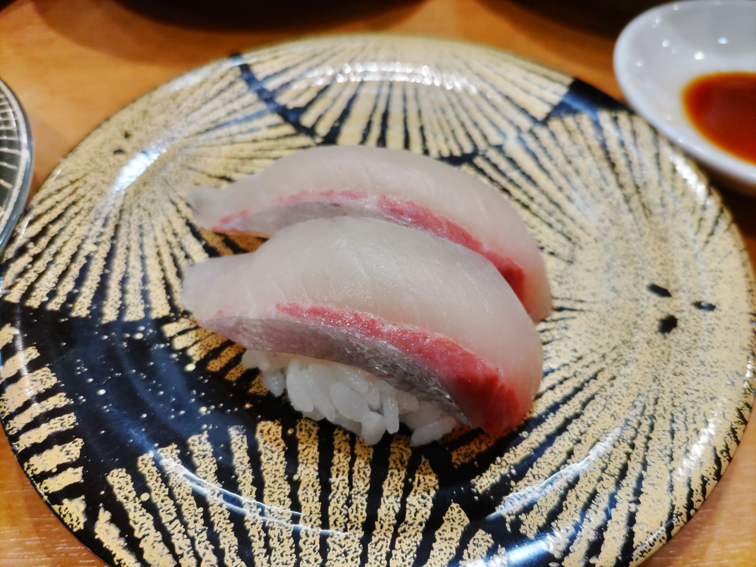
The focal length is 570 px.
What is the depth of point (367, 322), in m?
0.093
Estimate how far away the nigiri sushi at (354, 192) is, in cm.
12.3
